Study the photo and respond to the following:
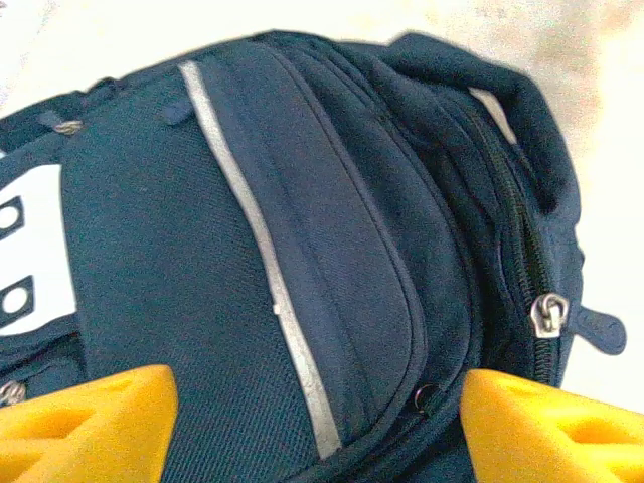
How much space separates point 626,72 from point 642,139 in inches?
1.76

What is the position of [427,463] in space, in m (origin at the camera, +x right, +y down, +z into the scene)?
(0.043, 0.085, 0.153)

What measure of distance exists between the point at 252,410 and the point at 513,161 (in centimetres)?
14.5

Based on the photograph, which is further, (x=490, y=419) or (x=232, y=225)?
(x=232, y=225)

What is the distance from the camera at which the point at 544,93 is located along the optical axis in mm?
235

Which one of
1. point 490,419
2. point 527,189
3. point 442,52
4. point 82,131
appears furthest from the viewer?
point 82,131

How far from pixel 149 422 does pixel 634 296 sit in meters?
0.212

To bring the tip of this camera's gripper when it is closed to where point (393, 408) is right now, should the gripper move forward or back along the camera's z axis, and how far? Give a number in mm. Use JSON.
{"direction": "forward", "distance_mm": 52}

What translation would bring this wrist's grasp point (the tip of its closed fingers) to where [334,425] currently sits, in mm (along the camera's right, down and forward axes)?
(6, 34, 55)

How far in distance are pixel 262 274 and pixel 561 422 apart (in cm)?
13.2

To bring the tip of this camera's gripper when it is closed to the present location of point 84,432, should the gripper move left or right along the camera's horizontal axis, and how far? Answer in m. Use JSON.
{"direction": "left", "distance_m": 0.038}

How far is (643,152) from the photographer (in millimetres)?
205

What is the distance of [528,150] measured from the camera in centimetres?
16.2

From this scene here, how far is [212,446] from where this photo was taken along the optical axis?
6.35 inches

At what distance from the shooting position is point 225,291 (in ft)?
0.609

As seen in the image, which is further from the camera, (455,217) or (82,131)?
(82,131)

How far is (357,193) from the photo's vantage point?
177 millimetres

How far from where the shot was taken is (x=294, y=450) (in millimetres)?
151

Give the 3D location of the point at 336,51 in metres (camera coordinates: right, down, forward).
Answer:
(0.011, -0.103, 0.209)

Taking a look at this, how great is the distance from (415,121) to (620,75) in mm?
144

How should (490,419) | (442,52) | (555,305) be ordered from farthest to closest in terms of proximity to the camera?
1. (442,52)
2. (555,305)
3. (490,419)

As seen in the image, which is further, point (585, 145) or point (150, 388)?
point (585, 145)

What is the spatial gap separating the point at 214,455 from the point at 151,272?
0.096 meters

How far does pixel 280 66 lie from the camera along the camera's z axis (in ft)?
0.701

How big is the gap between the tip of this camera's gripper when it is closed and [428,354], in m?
0.075

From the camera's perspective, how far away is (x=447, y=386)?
0.152m

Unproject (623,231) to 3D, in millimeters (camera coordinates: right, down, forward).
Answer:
(154, -6, 195)
